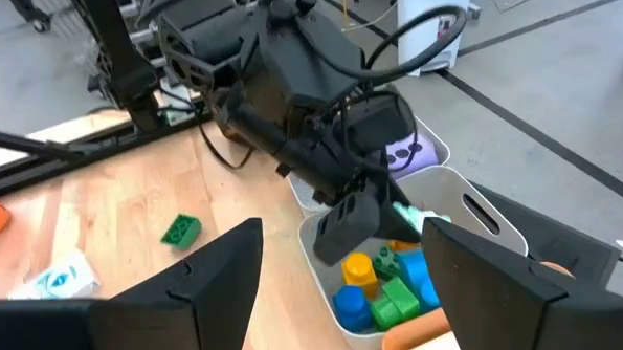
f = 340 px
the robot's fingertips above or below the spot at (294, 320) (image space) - Above.
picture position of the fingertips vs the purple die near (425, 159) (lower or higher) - Lower.
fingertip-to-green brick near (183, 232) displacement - 181 millimeters to the left, 180 millimeters down, 303 millimeters forward.
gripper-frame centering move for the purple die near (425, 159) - 128 millimeters to the right, 72 millimeters down.
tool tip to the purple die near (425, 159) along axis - 289 millimeters.
